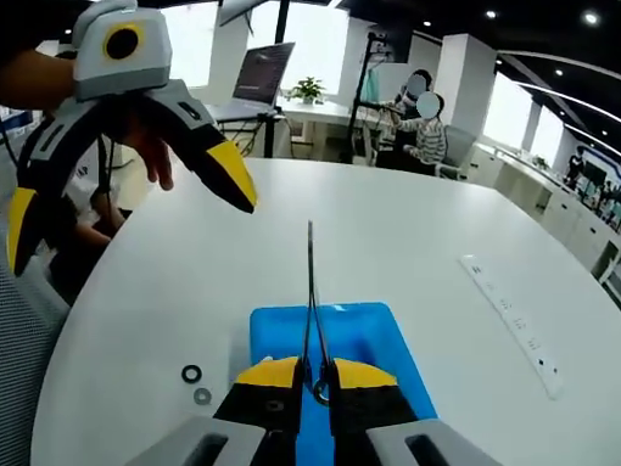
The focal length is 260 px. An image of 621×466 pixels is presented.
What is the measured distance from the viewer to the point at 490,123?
3623mm

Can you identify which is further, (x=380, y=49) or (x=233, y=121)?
(x=380, y=49)

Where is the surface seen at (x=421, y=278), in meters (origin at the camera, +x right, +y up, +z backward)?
(0.160, -0.064, -0.342)

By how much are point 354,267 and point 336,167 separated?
0.437 meters

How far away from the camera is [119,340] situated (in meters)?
0.194

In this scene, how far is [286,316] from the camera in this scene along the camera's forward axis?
206mm

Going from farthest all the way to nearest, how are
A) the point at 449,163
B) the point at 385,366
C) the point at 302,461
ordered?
the point at 449,163, the point at 385,366, the point at 302,461

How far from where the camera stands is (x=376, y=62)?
5.116ft

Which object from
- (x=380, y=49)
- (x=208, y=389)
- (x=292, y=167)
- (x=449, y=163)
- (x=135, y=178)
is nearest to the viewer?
(x=208, y=389)

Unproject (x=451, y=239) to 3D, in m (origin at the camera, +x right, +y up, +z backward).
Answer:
(0.275, -0.010, -0.451)

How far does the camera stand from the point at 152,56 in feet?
0.396

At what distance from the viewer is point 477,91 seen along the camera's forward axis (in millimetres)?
3054

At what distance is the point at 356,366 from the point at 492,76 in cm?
486.5

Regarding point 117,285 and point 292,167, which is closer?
point 117,285

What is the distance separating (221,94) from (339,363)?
172.91 inches

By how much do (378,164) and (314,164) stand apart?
168.5cm

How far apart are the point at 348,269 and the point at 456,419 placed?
232 millimetres

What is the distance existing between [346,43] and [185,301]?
4502mm

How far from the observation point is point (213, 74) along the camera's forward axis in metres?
3.350

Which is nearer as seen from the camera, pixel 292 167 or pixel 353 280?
pixel 353 280

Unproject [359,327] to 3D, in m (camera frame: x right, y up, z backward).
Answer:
(0.047, -0.090, -0.229)

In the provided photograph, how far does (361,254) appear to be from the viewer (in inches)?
14.64

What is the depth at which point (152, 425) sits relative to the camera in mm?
135
